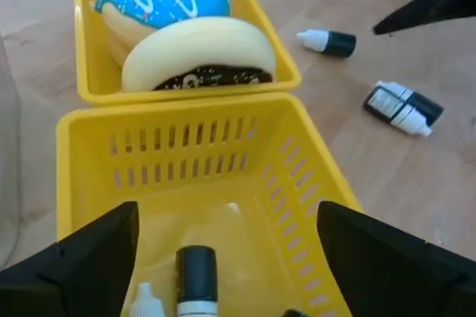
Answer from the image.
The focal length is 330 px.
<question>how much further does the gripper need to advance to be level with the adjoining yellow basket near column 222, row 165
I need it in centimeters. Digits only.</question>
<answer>7.6</answer>
